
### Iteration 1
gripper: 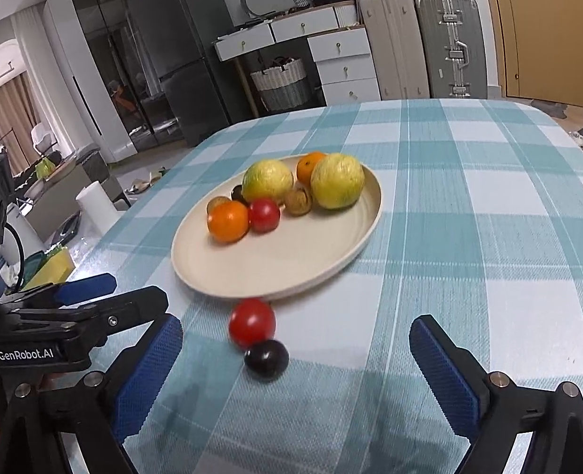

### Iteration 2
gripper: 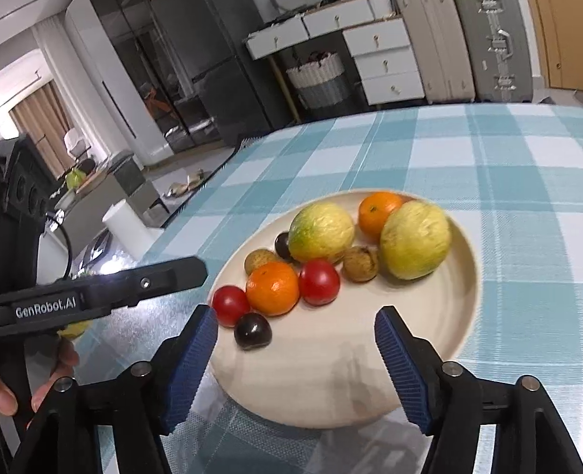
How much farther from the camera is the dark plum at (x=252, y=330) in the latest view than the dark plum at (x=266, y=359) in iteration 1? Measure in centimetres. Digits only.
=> 3.6
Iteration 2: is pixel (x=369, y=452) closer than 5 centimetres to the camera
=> No
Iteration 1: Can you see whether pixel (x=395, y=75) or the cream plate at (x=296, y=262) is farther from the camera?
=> pixel (x=395, y=75)
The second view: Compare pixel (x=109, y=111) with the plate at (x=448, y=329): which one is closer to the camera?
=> plate at (x=448, y=329)
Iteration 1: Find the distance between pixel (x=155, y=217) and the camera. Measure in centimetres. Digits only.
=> 38.0
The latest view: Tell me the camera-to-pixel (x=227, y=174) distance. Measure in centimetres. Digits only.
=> 49.0
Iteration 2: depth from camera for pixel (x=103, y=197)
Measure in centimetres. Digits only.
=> 103.7
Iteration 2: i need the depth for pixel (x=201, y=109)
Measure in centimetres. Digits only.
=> 223.6
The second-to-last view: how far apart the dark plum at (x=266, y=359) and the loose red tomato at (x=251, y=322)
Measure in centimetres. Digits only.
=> 2.6
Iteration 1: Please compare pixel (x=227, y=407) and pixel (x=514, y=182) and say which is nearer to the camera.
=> pixel (x=227, y=407)
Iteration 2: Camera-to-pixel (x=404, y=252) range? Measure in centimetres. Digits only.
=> 16.5
